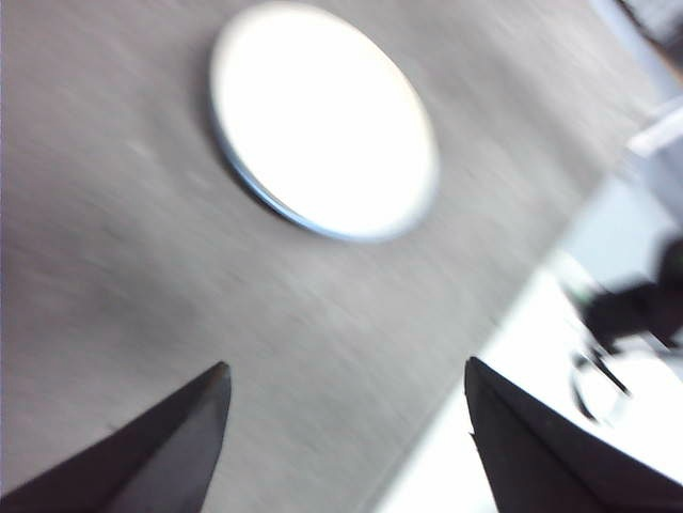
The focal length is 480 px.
### Say whether the spot at (99, 295) is located less than 210 millimetres from the camera that shot this.
no

### how far away is the spot at (515, 466) from the camera in this shot
Roughly is fine. Reply in plain English.
92 millimetres, roughly.

### Please estimate how far the spot at (113, 294) lies from the spot at (506, 223). Roughly is fine. Reply in plain English.
They're about 376 millimetres apart.

### please estimate depth for the spot at (113, 294)
Roughly is fine. Reply in plain English.
Around 302 millimetres.

### So how far away from us is the spot at (506, 223) in this picture? Roughly is fine. Reply in plain English.
Around 507 millimetres.

### Tell me the distance from the viewpoint to the spot at (179, 412). Roughly is fine. Reply in plain English.
94 millimetres, roughly.

### Tell me the distance between the camera and the spot at (305, 154). Roughly is fine. Reply in plain English.
Around 409 millimetres.

